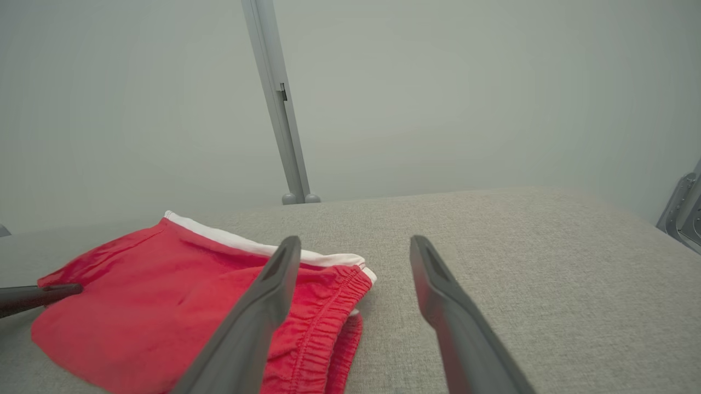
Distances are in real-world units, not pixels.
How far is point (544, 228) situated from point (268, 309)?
12.38 inches

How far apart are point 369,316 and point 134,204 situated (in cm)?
85.8

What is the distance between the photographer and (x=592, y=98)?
555 millimetres

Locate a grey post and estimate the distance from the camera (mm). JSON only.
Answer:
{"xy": [277, 104], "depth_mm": 616}

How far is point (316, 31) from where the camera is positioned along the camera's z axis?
521mm

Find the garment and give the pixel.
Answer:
[164, 306]

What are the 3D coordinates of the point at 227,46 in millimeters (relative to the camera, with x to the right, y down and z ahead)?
(-257, -363, 554)

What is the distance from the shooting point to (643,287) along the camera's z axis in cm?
20.5

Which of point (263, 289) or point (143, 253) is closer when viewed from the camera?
point (263, 289)

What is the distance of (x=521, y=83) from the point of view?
21.67 inches

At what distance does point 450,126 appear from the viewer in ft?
1.985

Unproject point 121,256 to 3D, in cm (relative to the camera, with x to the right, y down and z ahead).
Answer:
(-24.8, 4.0, 28.7)

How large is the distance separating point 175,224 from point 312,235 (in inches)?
6.74

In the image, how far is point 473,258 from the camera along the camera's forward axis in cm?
25.0

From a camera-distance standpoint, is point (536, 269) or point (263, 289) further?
point (536, 269)

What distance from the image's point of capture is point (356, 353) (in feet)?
0.586

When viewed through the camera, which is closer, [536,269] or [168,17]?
[536,269]

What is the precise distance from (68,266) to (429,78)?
63.7 centimetres

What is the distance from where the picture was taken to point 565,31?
495 mm
